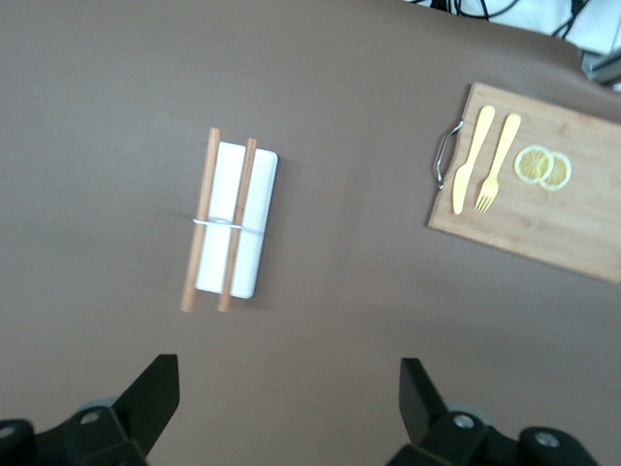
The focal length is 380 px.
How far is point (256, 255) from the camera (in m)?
0.606
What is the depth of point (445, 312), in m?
0.624
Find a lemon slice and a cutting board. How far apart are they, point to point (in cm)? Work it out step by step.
Lemon slice: pixel (559, 175), depth ≈ 59.6 cm
Cutting board: pixel (568, 227), depth ≈ 60.6 cm
Offset in the image plane ≈ 8.6 cm
Depth offset = 60.6 - 59.6 = 1.0 cm
Total distance = sqrt(offset in the image plane^2 + depth offset^2) = sqrt(8.6^2 + 1.0^2) = 8.7 cm
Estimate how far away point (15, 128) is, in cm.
59.8
